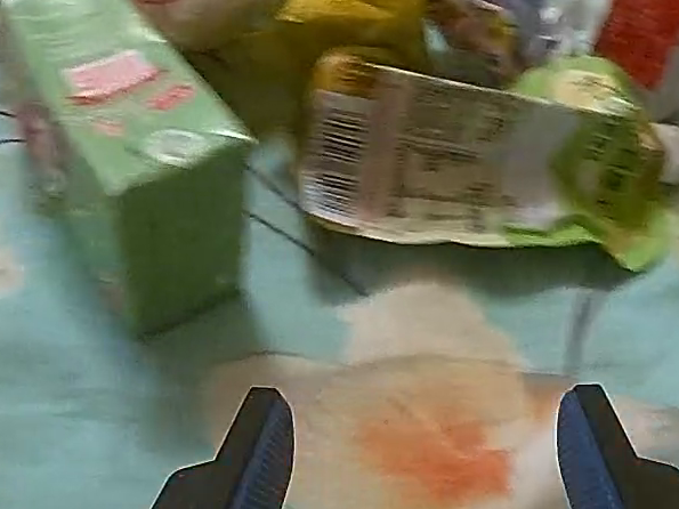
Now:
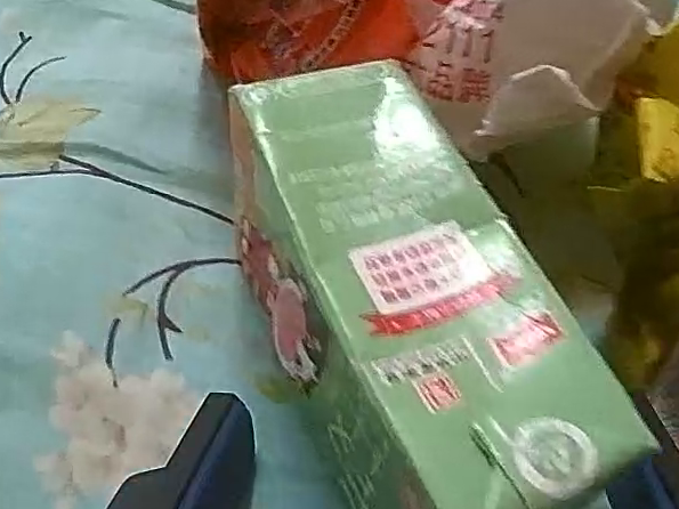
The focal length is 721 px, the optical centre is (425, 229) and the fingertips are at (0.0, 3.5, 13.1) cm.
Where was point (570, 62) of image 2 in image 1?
out of view
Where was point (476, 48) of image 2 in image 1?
out of view
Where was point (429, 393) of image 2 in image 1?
[103, 130]
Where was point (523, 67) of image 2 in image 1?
out of view
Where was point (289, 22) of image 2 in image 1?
out of view
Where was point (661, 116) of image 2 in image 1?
out of view
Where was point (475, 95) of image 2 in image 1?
out of view
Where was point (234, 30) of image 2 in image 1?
out of view
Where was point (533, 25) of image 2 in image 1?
out of view
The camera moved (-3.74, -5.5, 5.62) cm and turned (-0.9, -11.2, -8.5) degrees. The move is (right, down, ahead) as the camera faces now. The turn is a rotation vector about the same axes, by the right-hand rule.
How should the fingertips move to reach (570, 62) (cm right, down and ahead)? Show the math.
Same point in image 1: out of view, so can't triangulate
Depth by eye ≈ 16.2 cm
Right of the camera ≈ 3.4 cm
Down from the camera ≈ -3.9 cm
From the fingertips = (right, down, depth) − fingertips = (3.4, -3.9, 16.2) − (0.0, 3.5, 13.1) = (3.4, -7.4, 3.1) cm
Between the fingers? no
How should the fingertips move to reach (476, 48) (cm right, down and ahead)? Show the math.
Same point in image 1: out of view, so can't triangulate
Depth by eye ≈ 16.0 cm
Right of the camera = (x − centre x) × depth ÷ focal length = (476 − 425) × 16.0 ÷ 721 = 1.1 cm
Down from the camera = (y − centre y) × depth ÷ focal length = (48 − 229) × 16.0 ÷ 721 = -4.0 cm
From the fingertips = (right, down, depth) − fingertips = (1.1, -4.0, 16.0) − (0.0, 3.5, 13.1) = (1.1, -7.5, 2.9) cm
Between the fingers? no
